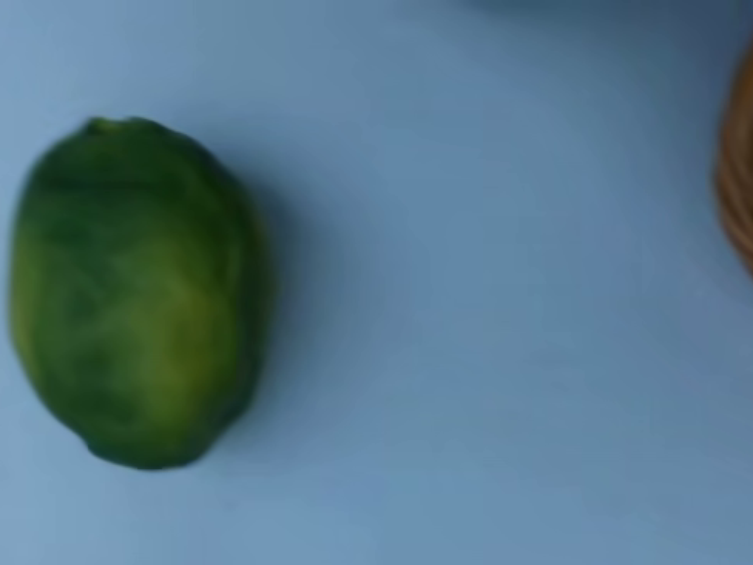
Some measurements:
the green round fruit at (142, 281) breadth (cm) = 6
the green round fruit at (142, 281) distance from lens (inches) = 8
